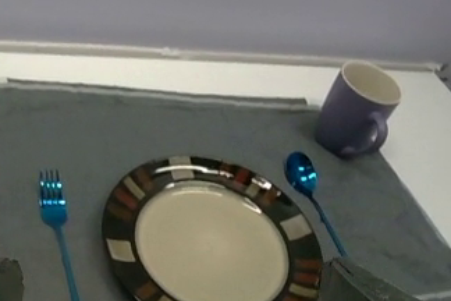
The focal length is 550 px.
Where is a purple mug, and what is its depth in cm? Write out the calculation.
Pixel: (362, 98)
Endpoints: (341, 156), (375, 66)
Size in the image = √((375 - 341)² + (156 - 66)²) = 96 px
Actual size ≈ 11.9 cm
Depth = focal length × actual size / size in the image = 550 × 11.9 / 96 = 68.2 cm
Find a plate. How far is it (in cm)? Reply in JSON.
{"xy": [210, 247], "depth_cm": 53.7}
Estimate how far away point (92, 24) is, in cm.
70.7
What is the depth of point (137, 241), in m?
0.515
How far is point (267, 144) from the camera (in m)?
0.671
